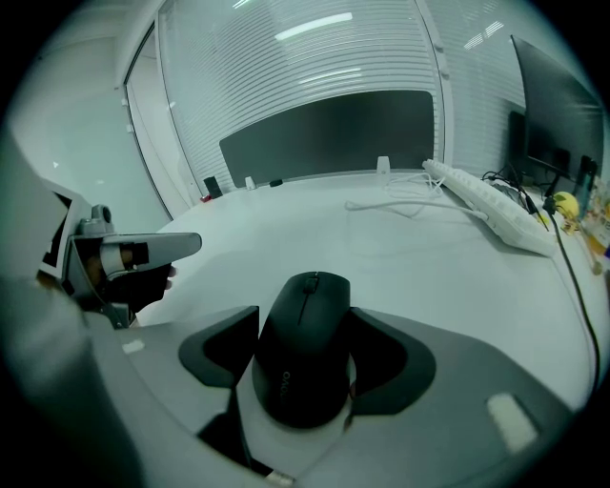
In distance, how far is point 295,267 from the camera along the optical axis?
168 millimetres

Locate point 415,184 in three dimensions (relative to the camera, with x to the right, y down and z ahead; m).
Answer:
(0.266, -0.134, 0.287)

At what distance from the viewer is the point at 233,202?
1.608 feet

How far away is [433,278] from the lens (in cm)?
10.8

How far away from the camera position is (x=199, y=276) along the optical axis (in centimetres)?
19.4

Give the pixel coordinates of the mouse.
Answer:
[303,357]

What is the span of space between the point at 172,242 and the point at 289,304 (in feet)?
0.408

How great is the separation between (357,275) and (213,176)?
30.94 inches

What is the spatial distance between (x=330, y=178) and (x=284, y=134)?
218 millimetres

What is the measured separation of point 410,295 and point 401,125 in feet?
1.472

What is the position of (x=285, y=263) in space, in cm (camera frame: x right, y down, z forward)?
(-2.5, 3.0, 17.8)

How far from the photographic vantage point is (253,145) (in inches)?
18.67

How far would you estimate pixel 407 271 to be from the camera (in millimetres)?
125

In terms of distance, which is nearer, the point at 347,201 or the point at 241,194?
the point at 347,201

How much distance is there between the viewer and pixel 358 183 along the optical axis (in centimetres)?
35.6

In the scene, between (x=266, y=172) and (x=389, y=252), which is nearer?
(x=389, y=252)

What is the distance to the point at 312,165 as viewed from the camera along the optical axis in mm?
462

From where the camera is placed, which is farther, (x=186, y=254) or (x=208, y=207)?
(x=208, y=207)
